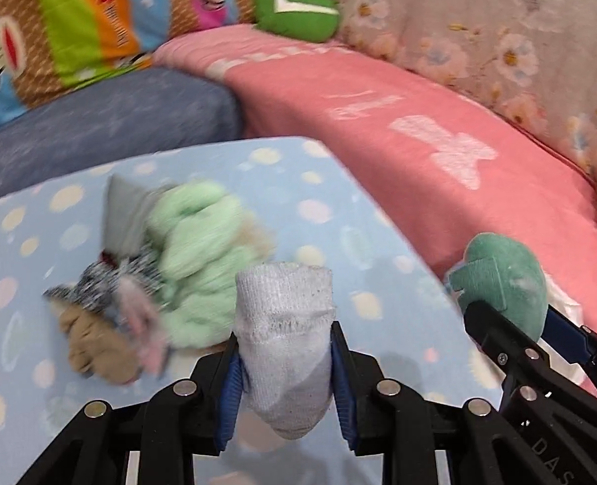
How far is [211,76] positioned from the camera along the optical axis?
730 millimetres

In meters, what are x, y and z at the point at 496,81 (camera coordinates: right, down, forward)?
(0.687, -0.558, 0.783)

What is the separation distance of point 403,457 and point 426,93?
981 millimetres

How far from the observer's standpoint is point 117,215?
0.26m

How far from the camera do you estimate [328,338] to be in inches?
4.24

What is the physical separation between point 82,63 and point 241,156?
0.67 metres

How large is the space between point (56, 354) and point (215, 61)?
0.80 meters

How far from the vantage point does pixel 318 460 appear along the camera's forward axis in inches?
8.58

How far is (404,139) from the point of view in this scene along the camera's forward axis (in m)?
0.54

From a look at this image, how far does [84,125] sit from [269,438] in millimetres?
713

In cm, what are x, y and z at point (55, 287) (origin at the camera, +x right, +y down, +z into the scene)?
(-26.7, 4.8, 25.7)

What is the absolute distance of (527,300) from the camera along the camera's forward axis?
0.397 ft

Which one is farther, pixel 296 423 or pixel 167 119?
pixel 167 119

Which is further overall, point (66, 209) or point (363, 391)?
point (66, 209)

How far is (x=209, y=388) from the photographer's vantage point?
0.08m

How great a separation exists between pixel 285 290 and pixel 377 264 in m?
0.29

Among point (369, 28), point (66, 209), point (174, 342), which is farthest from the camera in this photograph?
point (369, 28)

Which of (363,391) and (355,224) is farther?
(355,224)

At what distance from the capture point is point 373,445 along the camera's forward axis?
6.5 centimetres

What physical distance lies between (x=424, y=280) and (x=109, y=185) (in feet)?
1.29

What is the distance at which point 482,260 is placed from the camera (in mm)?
137

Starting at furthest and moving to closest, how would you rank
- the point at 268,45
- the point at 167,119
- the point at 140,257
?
the point at 268,45, the point at 167,119, the point at 140,257

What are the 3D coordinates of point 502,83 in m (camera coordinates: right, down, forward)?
(0.703, -0.547, 0.770)
